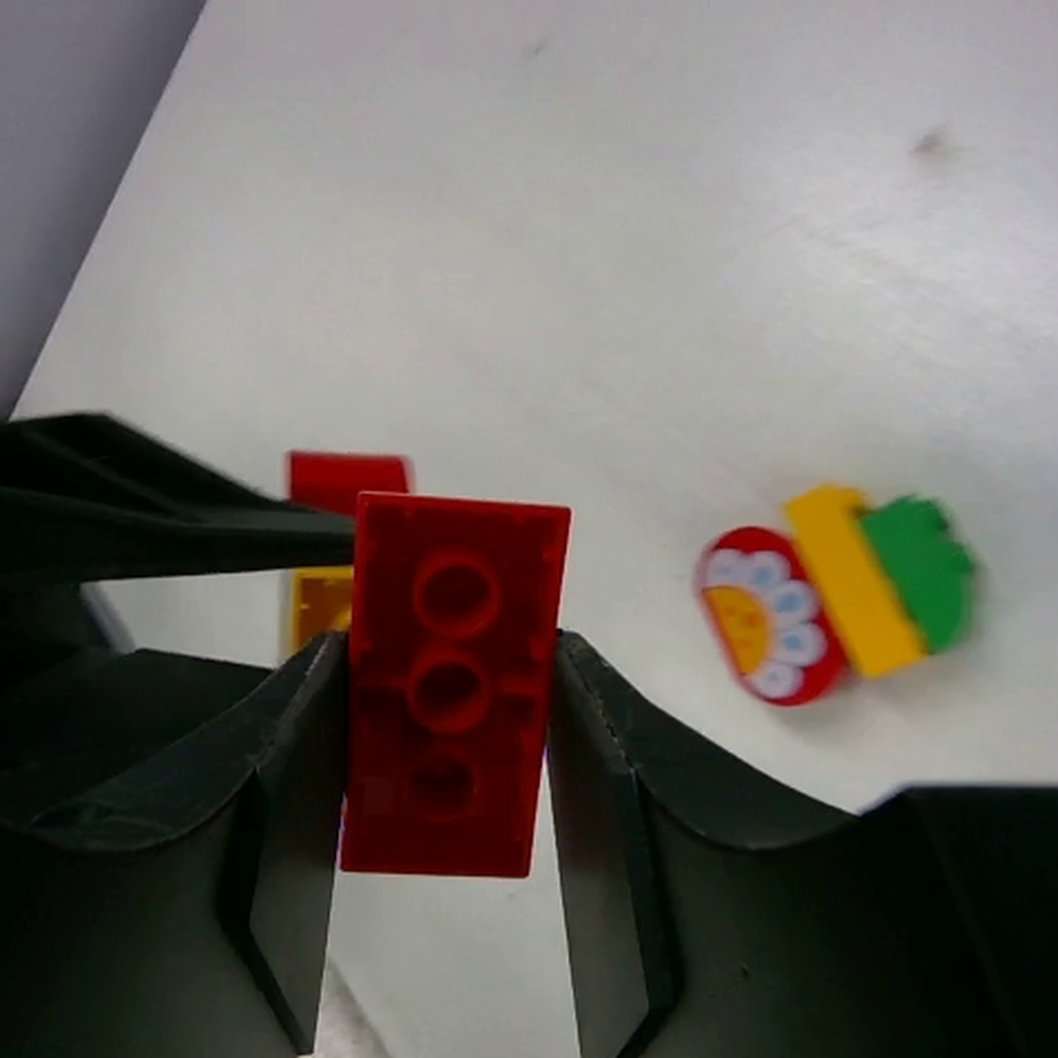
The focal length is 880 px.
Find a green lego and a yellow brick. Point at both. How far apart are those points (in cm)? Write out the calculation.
Green lego: pixel (928, 565), depth ~ 26.6 cm
Yellow brick: pixel (879, 636), depth ~ 27.1 cm
Difference in the image plane ~ 2.6 cm
Depth difference = 27.1 - 26.6 = 0.5 cm
Total distance = sqrt(difference in the image plane**2 + depth difference**2) = sqrt(2.6**2 + 0.5**2) = 2.6 cm
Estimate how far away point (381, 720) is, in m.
0.137
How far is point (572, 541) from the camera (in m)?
0.375
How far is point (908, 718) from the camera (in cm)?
29.2
